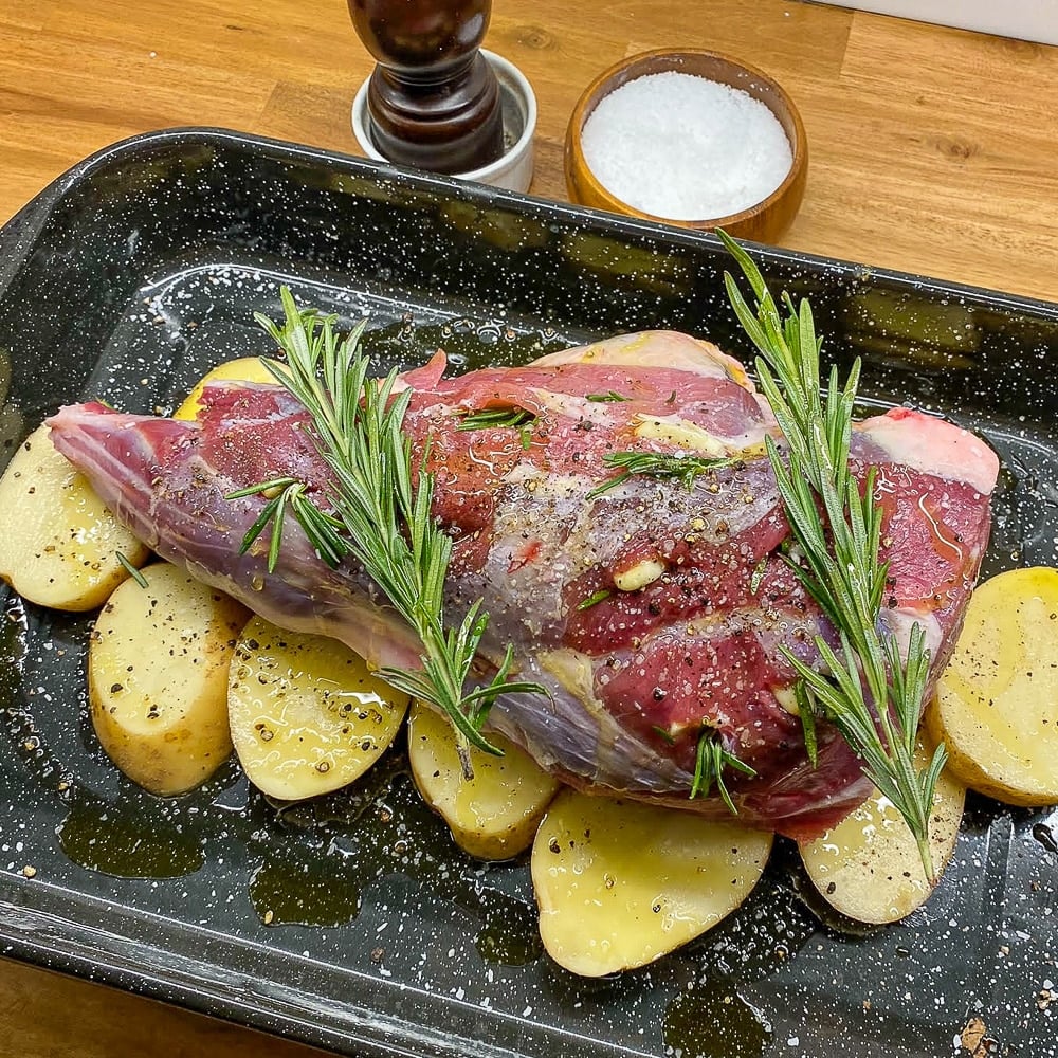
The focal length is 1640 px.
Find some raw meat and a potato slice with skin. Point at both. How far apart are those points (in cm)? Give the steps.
Raw meat: pixel (584, 554), depth ≈ 44.9 cm
Potato slice with skin: pixel (636, 878), depth ≈ 47.0 cm
Difference in the image plane ≈ 9.4 cm
Depth difference = 47.0 − 44.9 = 2.1 cm
Total distance = √(difference in the image plane² + depth difference²) = √(9.4² + 2.1²) = 9.6 cm
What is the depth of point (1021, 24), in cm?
65.0
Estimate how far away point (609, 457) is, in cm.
46.0
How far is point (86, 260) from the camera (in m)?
0.566
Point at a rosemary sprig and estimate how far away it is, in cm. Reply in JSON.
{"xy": [839, 560], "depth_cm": 43.2}
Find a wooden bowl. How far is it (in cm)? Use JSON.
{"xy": [712, 70], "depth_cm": 60.4}
